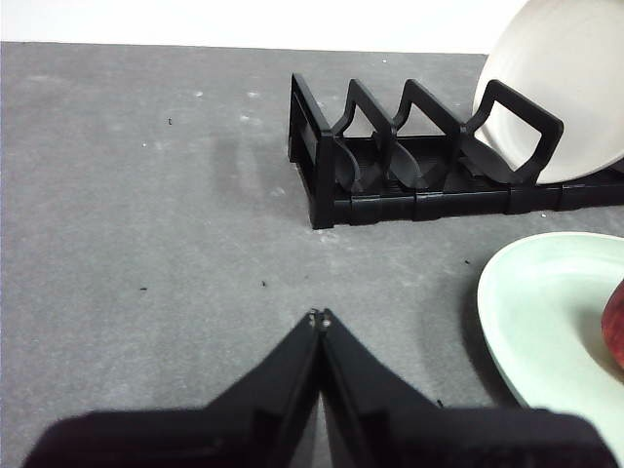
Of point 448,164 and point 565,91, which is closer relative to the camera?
point 448,164

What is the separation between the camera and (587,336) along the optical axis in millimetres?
265

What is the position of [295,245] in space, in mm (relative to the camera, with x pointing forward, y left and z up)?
(315, 17, -8)

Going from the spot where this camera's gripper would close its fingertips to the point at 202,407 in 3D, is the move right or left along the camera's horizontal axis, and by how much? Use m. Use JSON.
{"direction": "left", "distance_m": 0.056}

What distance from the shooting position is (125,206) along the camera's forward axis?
0.334 metres

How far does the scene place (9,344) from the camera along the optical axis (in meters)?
0.232

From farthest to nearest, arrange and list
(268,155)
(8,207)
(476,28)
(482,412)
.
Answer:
(476,28)
(268,155)
(8,207)
(482,412)

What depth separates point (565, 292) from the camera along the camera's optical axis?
29.2cm

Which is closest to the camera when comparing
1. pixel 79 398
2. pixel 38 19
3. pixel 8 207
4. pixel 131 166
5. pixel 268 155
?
pixel 79 398

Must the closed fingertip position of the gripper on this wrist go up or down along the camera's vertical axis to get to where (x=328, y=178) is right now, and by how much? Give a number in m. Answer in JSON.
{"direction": "up", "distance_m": 0.066}

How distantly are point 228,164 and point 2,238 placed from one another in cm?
17.7

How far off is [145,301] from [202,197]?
11.4 cm

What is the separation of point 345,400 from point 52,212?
31.2 cm

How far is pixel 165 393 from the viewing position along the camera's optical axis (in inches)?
8.56

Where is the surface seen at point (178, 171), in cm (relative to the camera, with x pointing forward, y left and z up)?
(38.0, 12.0, 5.4)

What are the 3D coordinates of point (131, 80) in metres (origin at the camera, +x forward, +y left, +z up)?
(0.534, 0.226, 0.185)

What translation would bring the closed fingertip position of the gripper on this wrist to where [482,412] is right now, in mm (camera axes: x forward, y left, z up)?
(-76, -21, 4)

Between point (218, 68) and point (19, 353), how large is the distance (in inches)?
18.16

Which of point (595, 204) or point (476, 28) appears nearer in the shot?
point (595, 204)

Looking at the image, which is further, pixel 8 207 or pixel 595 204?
pixel 595 204

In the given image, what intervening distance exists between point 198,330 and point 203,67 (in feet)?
1.469

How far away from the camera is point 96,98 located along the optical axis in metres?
0.481

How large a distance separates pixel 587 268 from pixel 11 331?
1.171 feet

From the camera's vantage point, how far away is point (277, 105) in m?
0.513

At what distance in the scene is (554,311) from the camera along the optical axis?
0.278m

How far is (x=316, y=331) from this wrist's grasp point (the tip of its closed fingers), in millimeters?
20

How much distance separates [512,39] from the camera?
42.7 centimetres
